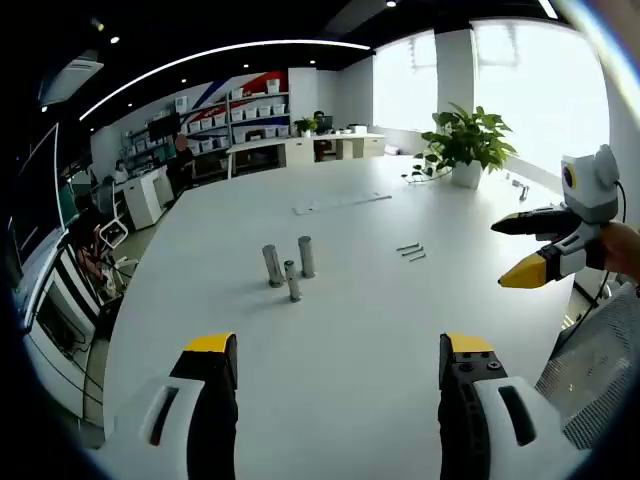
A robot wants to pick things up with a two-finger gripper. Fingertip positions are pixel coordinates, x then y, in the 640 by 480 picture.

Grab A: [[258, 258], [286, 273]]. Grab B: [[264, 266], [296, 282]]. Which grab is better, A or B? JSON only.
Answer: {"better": "A", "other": "blocked"}

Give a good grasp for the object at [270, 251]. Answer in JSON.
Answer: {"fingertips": [[259, 268], [285, 262]]}

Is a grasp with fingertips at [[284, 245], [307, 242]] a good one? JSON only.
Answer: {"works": false, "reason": "misses"}

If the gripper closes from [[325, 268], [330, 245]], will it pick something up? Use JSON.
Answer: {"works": false, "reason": "misses"}

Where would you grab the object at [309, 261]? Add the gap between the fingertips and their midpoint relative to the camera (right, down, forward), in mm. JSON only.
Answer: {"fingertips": [[293, 258], [319, 254]], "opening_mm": 40, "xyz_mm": [-42, 20, 322]}

